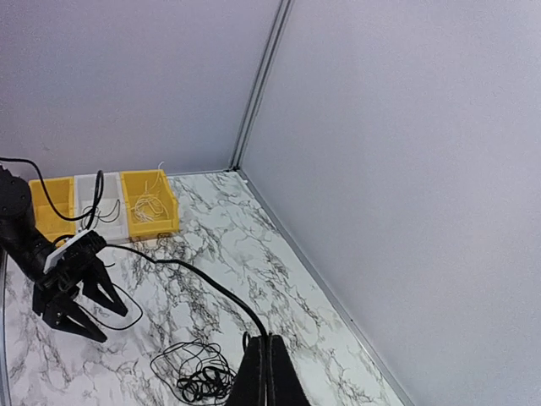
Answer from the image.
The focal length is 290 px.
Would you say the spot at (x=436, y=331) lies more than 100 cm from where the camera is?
no

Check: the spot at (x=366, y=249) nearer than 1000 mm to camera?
yes

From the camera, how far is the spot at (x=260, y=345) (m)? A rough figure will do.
0.08

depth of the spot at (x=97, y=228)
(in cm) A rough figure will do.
61

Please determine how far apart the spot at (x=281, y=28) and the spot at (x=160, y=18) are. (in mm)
351

